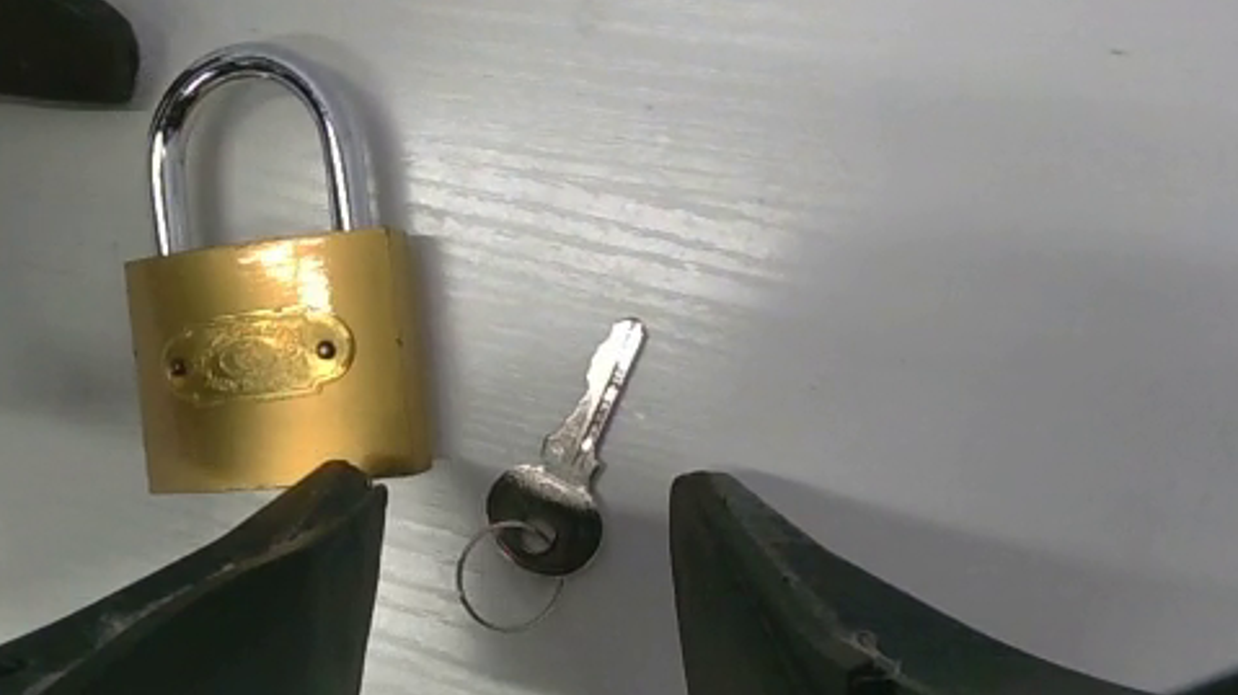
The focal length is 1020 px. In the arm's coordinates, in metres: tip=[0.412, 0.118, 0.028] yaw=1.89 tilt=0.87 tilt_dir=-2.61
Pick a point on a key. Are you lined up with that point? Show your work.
Key: pixel (549, 497)
Going straight down, the gripper lands at: (548, 473)
Error right in the image ≈ 0.000 m
Error up in the image ≈ -0.004 m
Image right, in the arm's axes = (cos(yaw), sin(yaw)) = (cos(1.89), sin(1.89)) = (-0.314, 0.949)
Image up, in the arm's axes = (-sin(yaw), cos(yaw)) = (-0.949, -0.314)
Move = error right × image right + error up × image up = 0.000 × (-0.314, 0.949) + (-0.004) × (-0.949, -0.314) = (0.004, 0.001) m
New position = tip + move = (0.412, 0.118) + (0.004, 0.001) = (0.416, 0.119) m
Distance to move = √(0.004² + 0.001²) = 0.004 m
Lined up (within 0.02 m)? 0.004 < 0.02, so yes
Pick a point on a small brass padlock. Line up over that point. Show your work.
Small brass padlock: pixel (277, 344)
Going straight down, the gripper lands at: (548, 473)
Error right in the image ≈ -0.041 m
Error up in the image ≈ 0.021 m
Image right, in the arm's axes = (cos(yaw), sin(yaw)) = (cos(1.89), sin(1.89)) = (-0.314, 0.949)
Image up, in the arm's axes = (-sin(yaw), cos(yaw)) = (-0.949, -0.314)
Move = error right × image right + error up × image up = -0.041 × (-0.314, 0.949) + 0.021 × (-0.949, -0.314) = (-0.007, -0.046) m
New position = tip + move = (0.412, 0.118) + (-0.007, -0.046) = (0.405, 0.072) m
Distance to move = √((-0.007)² + (-0.046)²) = 0.047 m
Lined up already (within 0.02 m)? 0.047 ≥ 0.02, so no
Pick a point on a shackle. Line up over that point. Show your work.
Shackle: pixel (239, 60)
Going straight down, the gripper lands at: (548, 473)
Error right in the image ≈ -0.051 m
Error up in the image ≈ 0.068 m
Image right, in the arm's axes = (cos(yaw), sin(yaw)) = (cos(1.89), sin(1.89)) = (-0.314, 0.949)
Image up, in the arm's axes = (-sin(yaw), cos(yaw)) = (-0.949, -0.314)
Move = error right × image right + error up × image up = -0.051 × (-0.314, 0.949) + 0.068 × (-0.949, -0.314) = (-0.049, -0.070) m
New position = tip + move = (0.412, 0.118) + (-0.049, -0.070) = (0.363, 0.048) m
Distance to move = √((-0.049)² + (-0.070)²) = 0.085 m
Lined up already (within 0.02 m)? 0.085 ≥ 0.02, so no
